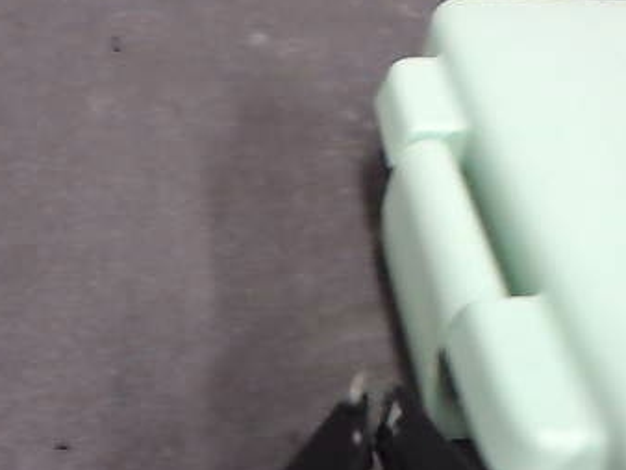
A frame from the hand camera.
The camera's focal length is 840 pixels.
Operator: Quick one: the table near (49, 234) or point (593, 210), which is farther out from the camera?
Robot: The table near (49, 234)
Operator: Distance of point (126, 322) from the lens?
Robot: 31.5 cm
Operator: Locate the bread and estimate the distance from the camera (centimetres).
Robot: I can't find the bread in this picture.
